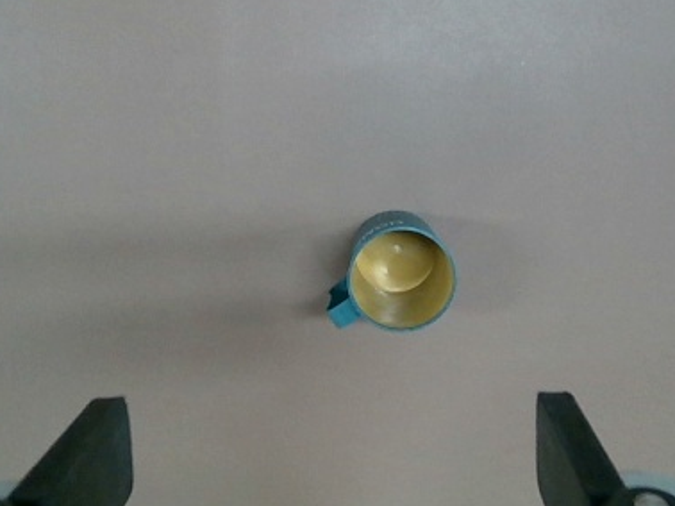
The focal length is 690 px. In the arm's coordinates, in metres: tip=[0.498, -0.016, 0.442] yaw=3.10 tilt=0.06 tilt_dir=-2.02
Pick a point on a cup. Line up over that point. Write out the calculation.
Cup: pixel (402, 274)
Where the gripper would land: (350, 193)
Gap right in the image ≈ 0.044 m
Gap up in the image ≈ -0.068 m
Image right, in the arm's axes = (cos(yaw), sin(yaw)) = (cos(3.10), sin(3.10)) = (-0.999, 0.042)
Image up, in the arm's axes = (-sin(yaw), cos(yaw)) = (-0.042, -0.999)
Move = gap right · image right + gap up · image up = 0.044 · (-0.999, 0.042) + (-0.068) · (-0.042, -0.999) = (-0.041, 0.070) m
New position = tip + move = (0.498, -0.016) + (-0.041, 0.070) = (0.457, 0.054) m
Length of the move = √((-0.041)² + 0.070²) = 0.081 m
Lined up already (within 0.02 m)? 0.081 ≥ 0.02, so no
